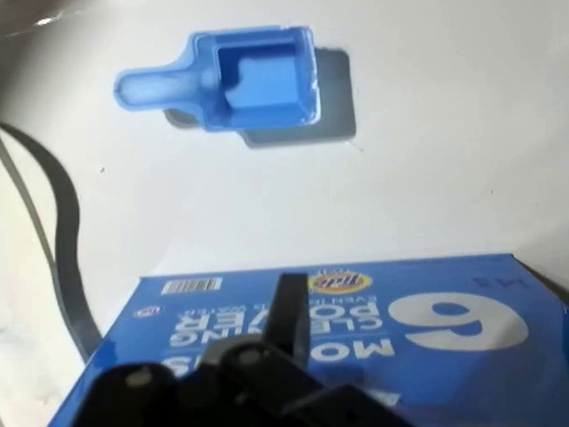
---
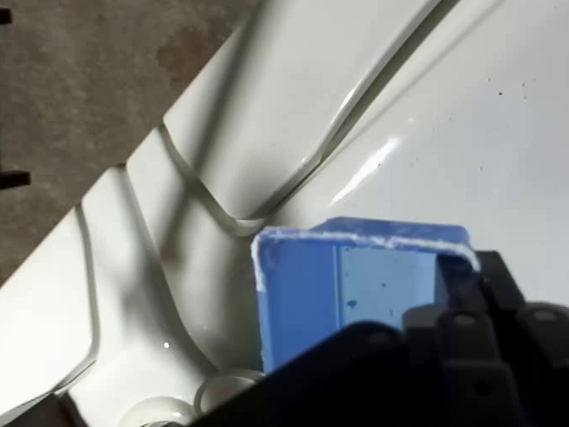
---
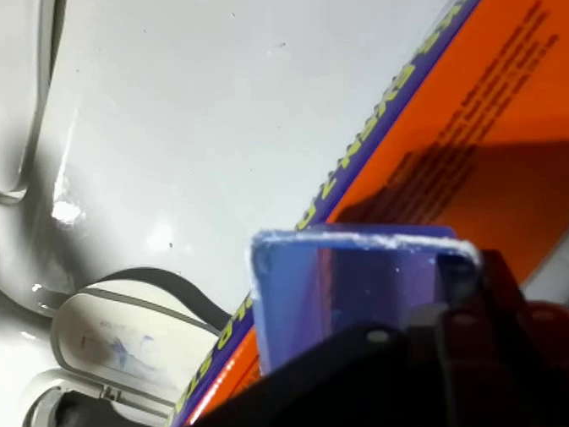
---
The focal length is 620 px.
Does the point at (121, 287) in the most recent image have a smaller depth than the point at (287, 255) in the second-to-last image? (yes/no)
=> No.
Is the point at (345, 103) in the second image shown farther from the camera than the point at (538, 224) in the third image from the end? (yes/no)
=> No.
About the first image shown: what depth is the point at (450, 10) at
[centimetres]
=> About 43 centimeters.
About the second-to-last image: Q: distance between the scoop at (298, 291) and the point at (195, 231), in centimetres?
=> About 31 centimeters.
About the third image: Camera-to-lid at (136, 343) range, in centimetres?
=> About 52 centimeters.
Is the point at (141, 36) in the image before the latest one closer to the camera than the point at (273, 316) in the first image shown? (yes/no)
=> No.
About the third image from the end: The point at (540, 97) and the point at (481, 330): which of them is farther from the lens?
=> The point at (540, 97).
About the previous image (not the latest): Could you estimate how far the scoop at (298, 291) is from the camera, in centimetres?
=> About 17 centimeters.
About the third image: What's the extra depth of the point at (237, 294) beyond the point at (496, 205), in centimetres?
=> About 35 centimeters.
